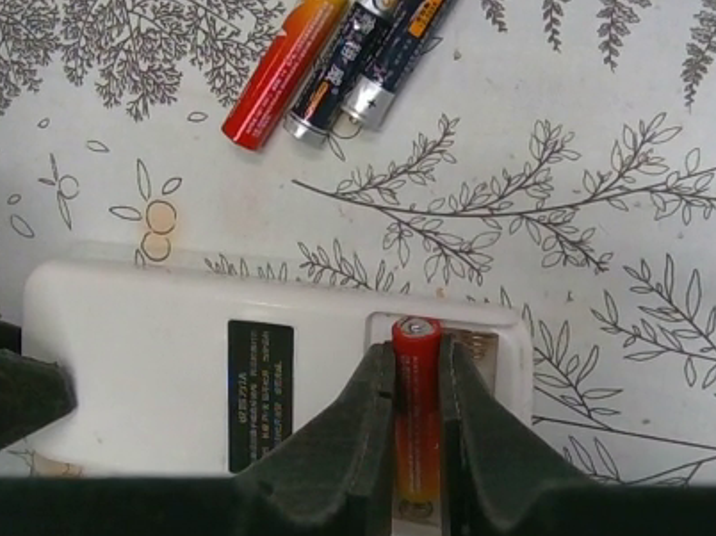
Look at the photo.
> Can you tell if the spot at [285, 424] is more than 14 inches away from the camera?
No.
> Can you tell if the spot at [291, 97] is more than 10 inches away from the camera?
No.
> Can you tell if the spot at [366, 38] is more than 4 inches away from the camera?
Yes.
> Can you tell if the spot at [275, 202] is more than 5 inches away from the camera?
Yes.
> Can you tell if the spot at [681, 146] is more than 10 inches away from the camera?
No.
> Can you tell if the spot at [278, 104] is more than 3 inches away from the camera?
Yes.
